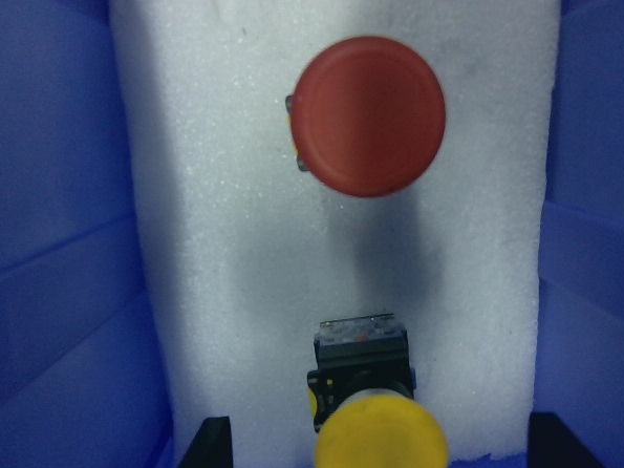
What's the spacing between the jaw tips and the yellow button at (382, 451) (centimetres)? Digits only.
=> 2.4
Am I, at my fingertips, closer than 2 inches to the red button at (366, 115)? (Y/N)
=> N
